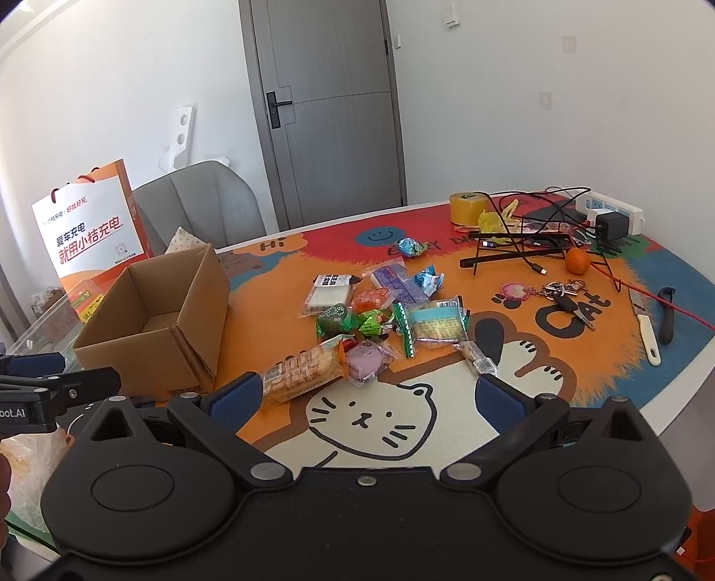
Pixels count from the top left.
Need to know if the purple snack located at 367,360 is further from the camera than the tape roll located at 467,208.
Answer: no
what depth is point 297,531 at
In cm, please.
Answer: It's roughly 4.2 cm from the lens.
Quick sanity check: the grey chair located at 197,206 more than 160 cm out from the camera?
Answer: no
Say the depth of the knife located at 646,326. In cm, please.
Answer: 31.9 cm.
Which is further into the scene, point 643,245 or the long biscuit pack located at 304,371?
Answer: Point 643,245 is more distant.
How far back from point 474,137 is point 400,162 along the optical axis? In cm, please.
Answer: About 90.1 cm.
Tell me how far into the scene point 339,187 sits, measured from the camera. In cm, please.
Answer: Around 207.5 cm.
